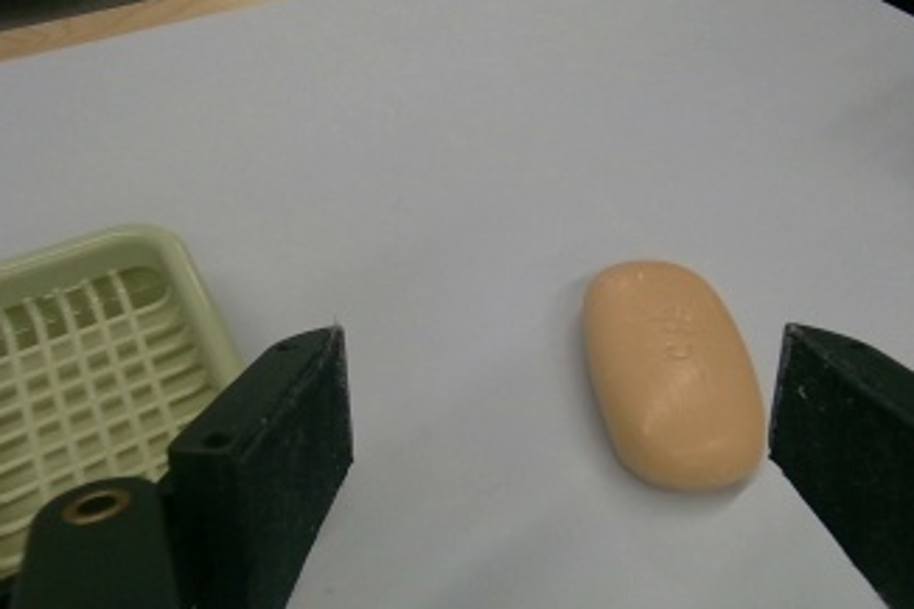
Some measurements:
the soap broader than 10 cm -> Nope.
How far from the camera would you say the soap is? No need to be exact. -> Around 20 cm.
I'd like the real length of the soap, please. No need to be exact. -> Around 9 cm.
